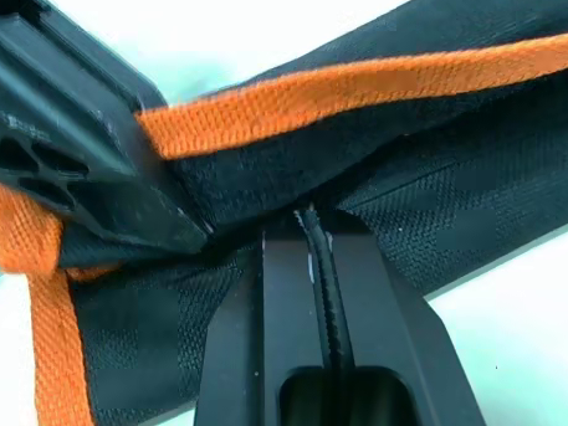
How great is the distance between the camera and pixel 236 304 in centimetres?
7.2

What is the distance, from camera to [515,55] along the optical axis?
0.08 metres

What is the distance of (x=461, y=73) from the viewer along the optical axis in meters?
0.08

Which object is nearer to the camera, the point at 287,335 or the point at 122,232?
the point at 287,335

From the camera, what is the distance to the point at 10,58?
0.08m

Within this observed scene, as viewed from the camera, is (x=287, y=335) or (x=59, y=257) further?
(x=59, y=257)

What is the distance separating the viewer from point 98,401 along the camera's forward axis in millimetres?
90

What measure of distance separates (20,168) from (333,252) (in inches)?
2.17

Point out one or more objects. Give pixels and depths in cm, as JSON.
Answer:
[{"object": "black fabric", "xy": [456, 167], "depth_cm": 10.4}]

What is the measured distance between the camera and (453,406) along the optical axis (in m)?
0.06

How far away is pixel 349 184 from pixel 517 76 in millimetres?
37

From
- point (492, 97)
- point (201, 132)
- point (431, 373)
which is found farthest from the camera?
point (492, 97)

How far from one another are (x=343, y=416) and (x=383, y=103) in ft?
0.17

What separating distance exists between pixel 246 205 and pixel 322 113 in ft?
0.07

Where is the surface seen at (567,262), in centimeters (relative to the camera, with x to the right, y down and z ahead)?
(5.9, 1.0, 10.4)

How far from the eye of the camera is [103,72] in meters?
0.08

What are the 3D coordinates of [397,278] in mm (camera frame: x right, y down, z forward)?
(16, 10, 73)

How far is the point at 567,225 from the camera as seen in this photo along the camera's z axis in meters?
0.11
